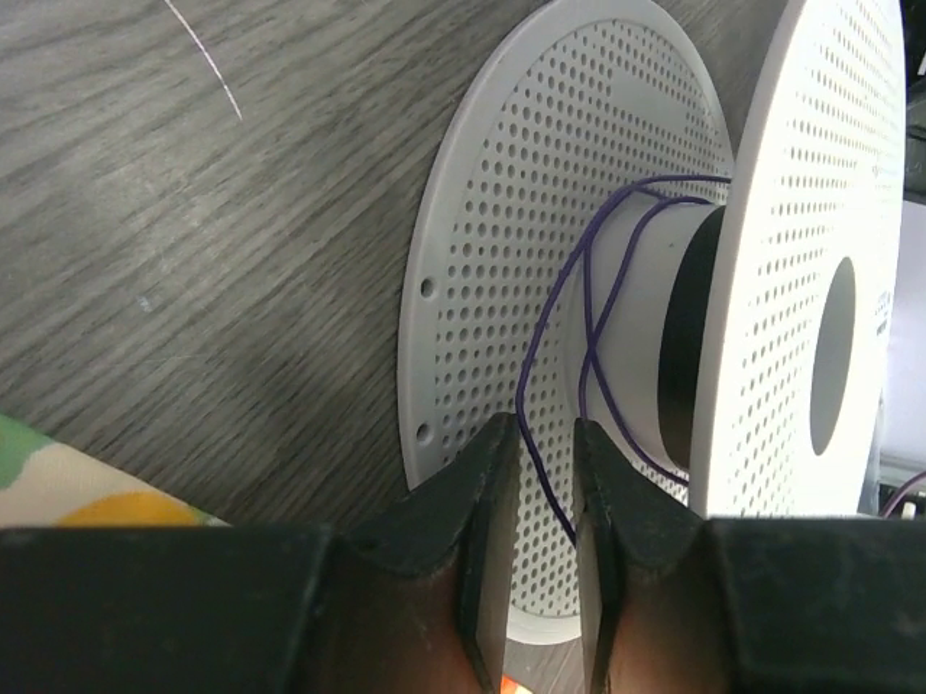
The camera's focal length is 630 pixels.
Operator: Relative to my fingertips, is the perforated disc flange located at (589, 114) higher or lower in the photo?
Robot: higher
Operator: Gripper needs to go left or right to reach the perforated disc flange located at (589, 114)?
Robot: right
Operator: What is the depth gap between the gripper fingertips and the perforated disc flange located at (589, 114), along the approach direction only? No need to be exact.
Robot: about 8 centimeters
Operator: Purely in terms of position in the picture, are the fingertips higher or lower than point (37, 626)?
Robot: higher
